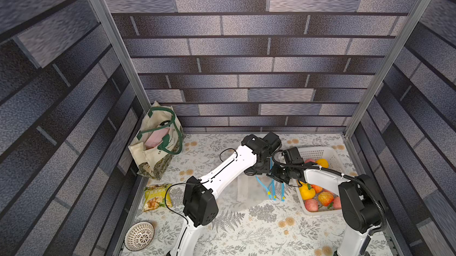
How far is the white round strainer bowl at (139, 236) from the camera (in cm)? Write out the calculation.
Physical size: about 11.4 cm
Endpoints: (139, 221), (139, 250)
Apparent size = 250 - 221 = 29 px
Focal length: about 200 px
Depth = focal length * physical size / apparent size = 200 * 11.4 / 29 = 78.6 cm
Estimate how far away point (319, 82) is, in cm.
101.7
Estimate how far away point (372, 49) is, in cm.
89.2
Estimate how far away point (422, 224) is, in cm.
74.8
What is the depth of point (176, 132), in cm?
105.5
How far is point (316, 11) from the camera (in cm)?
78.1
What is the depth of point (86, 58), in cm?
69.3
